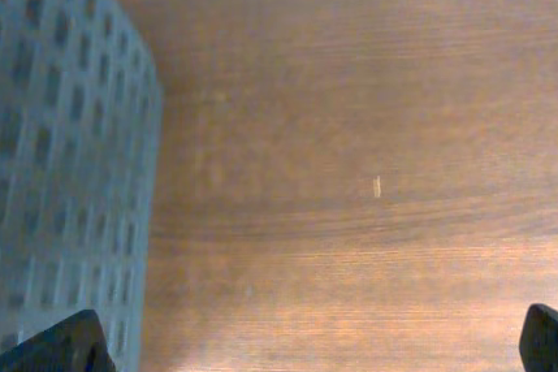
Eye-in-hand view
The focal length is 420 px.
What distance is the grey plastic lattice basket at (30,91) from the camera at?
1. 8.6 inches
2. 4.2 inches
1
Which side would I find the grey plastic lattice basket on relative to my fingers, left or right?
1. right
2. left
2
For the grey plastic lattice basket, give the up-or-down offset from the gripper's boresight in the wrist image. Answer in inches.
up by 0.7 inches
